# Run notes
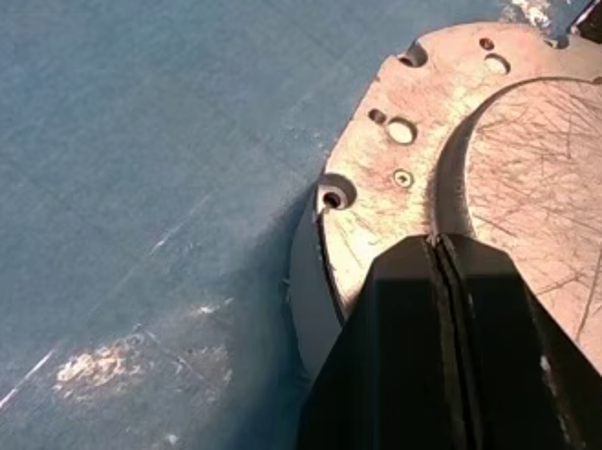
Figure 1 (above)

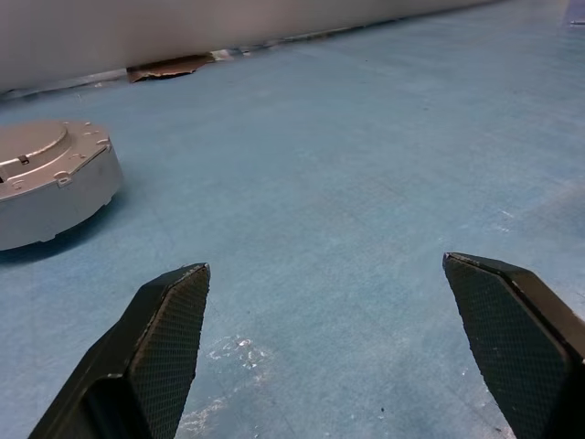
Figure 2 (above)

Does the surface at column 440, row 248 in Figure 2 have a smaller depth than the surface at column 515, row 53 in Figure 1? Nope.
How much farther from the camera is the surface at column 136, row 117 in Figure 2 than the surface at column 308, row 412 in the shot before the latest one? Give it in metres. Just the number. 0.247
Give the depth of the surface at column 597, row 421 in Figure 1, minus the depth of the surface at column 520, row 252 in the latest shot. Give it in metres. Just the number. -0.104
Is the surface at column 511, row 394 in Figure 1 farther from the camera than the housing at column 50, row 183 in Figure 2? Nope.
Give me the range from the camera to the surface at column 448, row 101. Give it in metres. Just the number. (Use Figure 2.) 0.310
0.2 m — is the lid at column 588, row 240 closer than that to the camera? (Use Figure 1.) Yep.
